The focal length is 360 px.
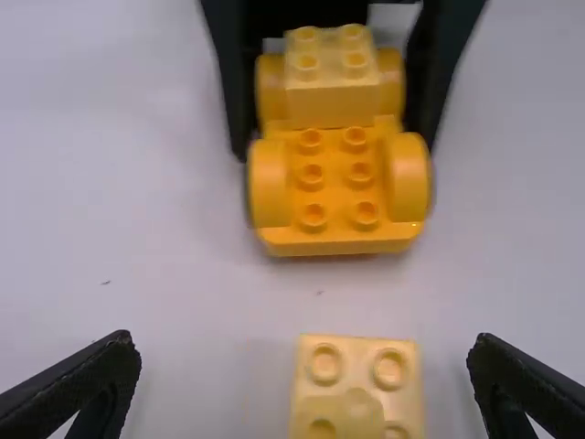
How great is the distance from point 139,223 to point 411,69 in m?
0.124

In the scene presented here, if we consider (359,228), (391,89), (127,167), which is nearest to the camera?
(359,228)

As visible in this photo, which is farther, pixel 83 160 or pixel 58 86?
pixel 58 86

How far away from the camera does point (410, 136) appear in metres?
0.116

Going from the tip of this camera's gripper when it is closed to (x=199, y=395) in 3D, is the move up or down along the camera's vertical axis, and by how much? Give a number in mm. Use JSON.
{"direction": "down", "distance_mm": 18}

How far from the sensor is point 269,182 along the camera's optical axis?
0.112 meters

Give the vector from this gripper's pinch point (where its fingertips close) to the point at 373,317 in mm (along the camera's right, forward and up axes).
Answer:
(24, 23, 3)

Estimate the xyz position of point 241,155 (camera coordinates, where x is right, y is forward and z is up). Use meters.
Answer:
(-0.023, 0.141, 0.027)

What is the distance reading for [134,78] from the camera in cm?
18.8

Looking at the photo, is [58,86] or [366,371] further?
[58,86]

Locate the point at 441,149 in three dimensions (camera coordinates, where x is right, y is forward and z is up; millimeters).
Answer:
(61, 154, 32)

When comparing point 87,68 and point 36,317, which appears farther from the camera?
point 87,68

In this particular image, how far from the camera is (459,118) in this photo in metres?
0.163

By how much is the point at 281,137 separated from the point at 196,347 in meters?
0.078

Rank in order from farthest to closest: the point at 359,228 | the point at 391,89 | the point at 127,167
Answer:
the point at 127,167, the point at 391,89, the point at 359,228

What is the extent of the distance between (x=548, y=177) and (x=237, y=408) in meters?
0.146

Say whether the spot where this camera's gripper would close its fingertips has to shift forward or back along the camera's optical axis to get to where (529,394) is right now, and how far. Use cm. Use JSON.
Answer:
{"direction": "back", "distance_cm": 2.4}

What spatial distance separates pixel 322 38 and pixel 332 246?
7.6 centimetres

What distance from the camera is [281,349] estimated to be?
11.4 cm

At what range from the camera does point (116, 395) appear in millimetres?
85

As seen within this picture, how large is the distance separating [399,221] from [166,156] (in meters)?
0.106

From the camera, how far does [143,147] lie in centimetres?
16.2

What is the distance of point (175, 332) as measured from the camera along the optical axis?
11.8 cm

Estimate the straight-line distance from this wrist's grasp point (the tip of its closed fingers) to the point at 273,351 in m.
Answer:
0.022

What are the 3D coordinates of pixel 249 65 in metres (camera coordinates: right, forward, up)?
(-0.020, 0.138, 0.061)

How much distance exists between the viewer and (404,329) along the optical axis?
0.115 meters
